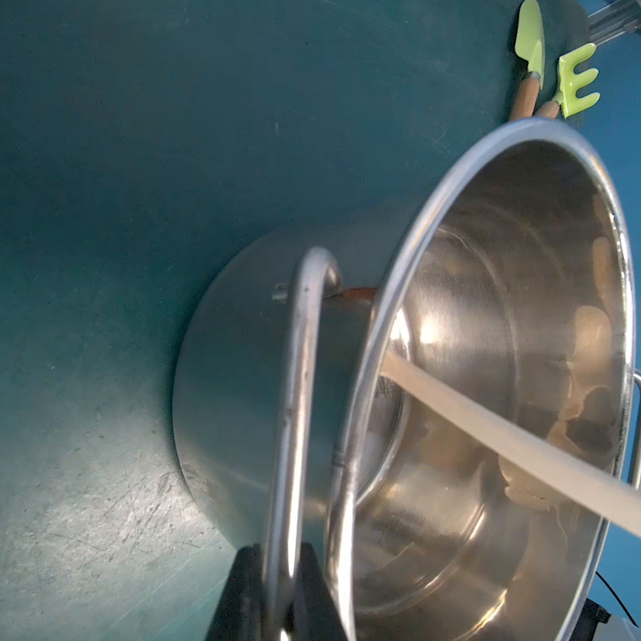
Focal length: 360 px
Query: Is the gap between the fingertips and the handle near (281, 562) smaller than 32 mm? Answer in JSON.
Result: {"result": true}
